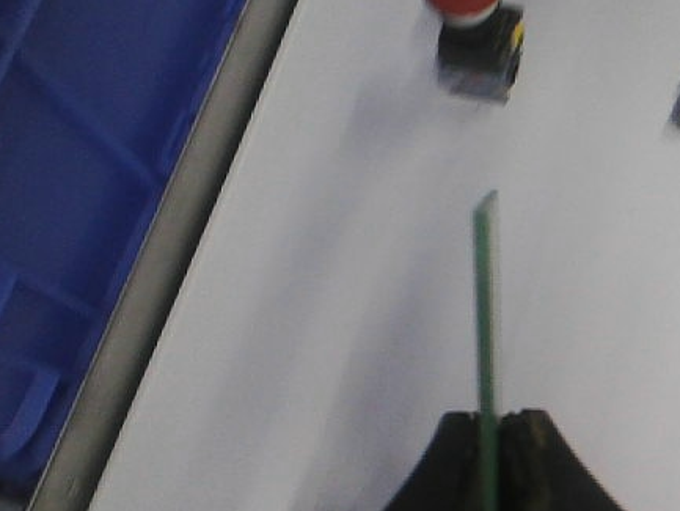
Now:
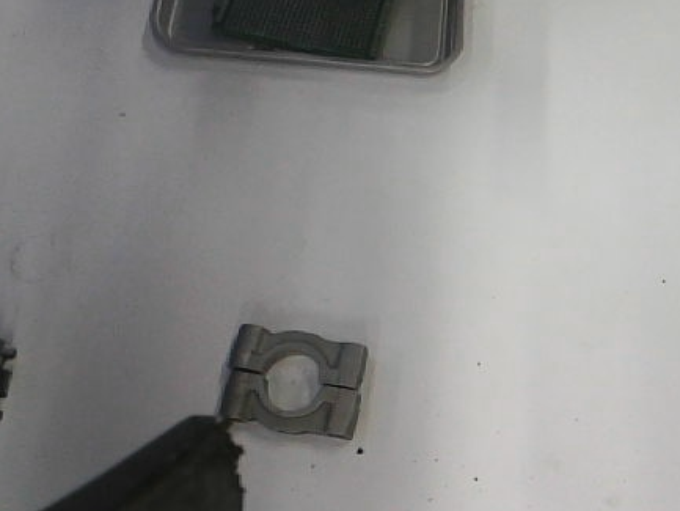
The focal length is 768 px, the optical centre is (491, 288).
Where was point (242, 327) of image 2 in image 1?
out of view
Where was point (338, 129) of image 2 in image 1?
out of view
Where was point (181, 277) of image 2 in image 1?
[646, 15]
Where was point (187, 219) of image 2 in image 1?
out of view
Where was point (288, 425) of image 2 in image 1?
out of view
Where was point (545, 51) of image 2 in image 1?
out of view
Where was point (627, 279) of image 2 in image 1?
out of view
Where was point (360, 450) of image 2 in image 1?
out of view
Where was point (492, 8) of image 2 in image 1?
out of view
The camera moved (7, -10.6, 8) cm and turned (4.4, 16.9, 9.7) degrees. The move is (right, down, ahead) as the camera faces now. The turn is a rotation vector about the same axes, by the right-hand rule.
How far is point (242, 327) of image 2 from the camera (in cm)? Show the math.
Same point in image 1: out of view, so can't triangulate
Depth ≈ 31.4 cm
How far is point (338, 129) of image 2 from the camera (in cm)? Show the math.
Same point in image 1: out of view, so can't triangulate
Depth ≈ 36.2 cm
